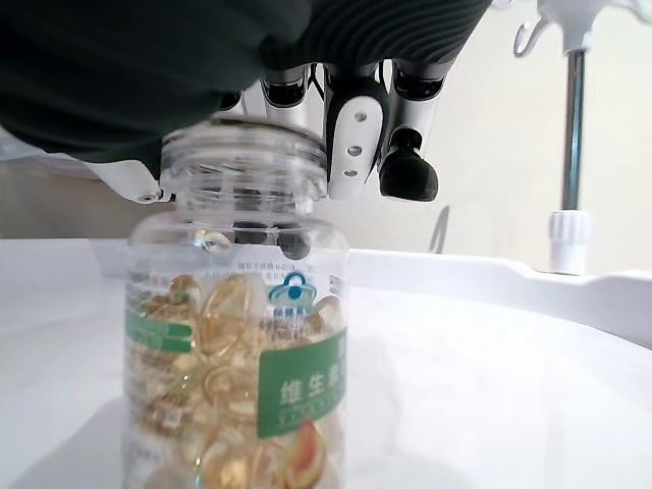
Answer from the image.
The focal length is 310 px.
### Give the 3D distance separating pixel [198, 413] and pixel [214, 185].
5.6 centimetres

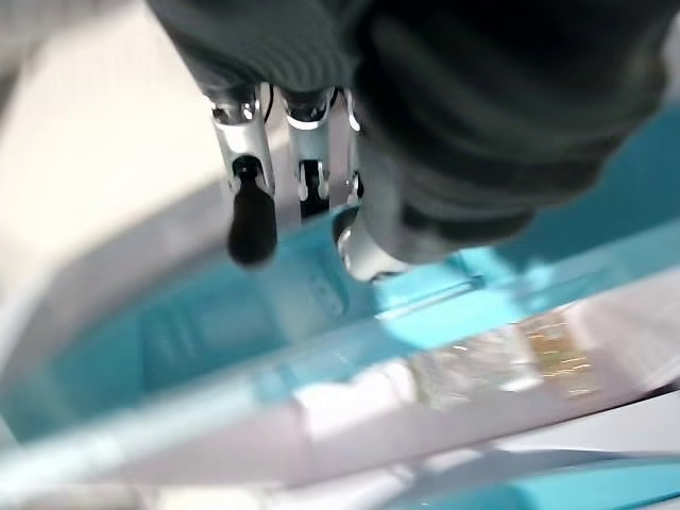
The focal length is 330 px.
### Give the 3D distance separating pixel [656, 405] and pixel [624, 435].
3.9 centimetres

